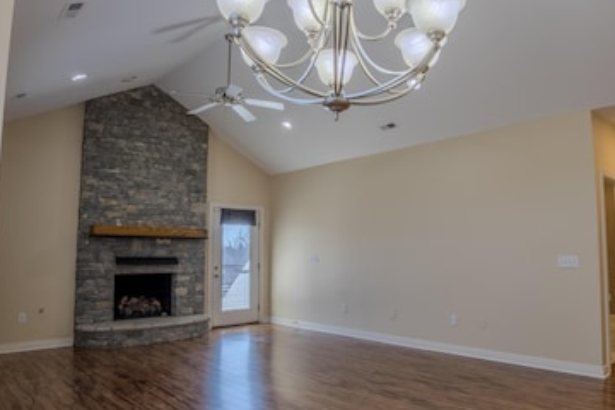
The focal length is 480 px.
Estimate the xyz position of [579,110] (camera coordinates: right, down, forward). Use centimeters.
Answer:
(288, -100, 476)

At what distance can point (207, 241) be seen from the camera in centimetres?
853

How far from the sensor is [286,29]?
529 cm

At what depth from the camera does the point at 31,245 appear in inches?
281

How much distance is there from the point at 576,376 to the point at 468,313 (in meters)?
1.43

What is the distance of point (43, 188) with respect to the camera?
7.28 m

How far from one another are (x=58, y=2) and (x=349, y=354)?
4.61 metres

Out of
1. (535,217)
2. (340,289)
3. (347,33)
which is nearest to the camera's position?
(347,33)

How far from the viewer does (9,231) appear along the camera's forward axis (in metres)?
6.98

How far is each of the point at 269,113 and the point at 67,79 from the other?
256cm

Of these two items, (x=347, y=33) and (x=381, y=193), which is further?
(x=381, y=193)

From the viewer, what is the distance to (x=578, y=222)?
4697 millimetres

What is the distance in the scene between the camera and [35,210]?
23.6ft

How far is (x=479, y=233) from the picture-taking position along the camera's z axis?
5.62 m

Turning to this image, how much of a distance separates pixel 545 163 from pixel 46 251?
261 inches

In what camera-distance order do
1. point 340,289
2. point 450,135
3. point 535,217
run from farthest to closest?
point 340,289
point 450,135
point 535,217

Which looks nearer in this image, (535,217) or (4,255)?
(535,217)

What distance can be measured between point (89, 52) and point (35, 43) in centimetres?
73

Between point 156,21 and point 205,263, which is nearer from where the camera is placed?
point 156,21

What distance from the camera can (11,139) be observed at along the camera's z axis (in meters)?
7.14

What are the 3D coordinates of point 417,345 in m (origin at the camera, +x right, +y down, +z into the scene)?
(1.50, 1.88, 6.25)

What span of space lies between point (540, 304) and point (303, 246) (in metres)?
4.33

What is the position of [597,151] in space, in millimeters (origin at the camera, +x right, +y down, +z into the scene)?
(3064, -569, 4732)
